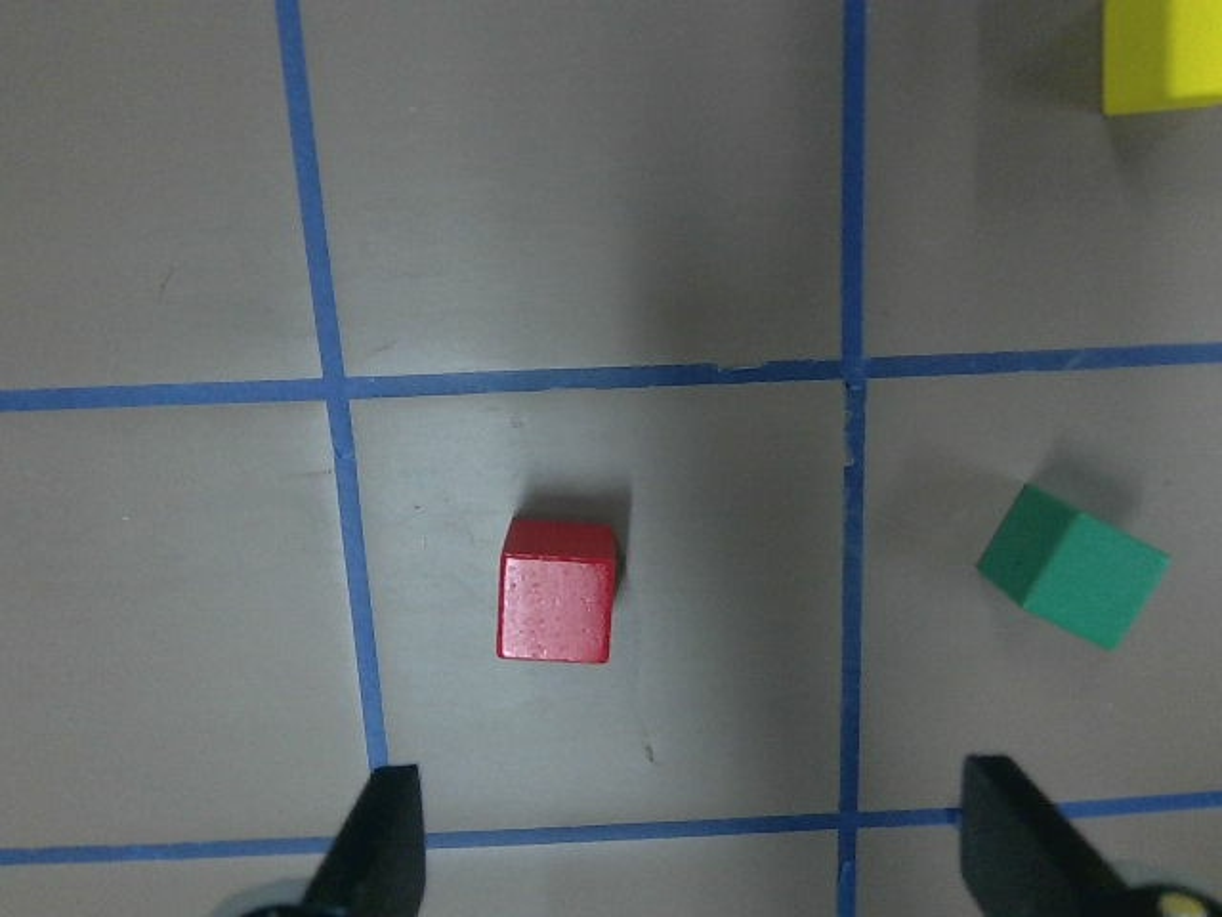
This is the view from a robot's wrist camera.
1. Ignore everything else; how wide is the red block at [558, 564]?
Maybe 48 mm.
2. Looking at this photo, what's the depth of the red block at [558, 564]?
I'd estimate 376 mm.
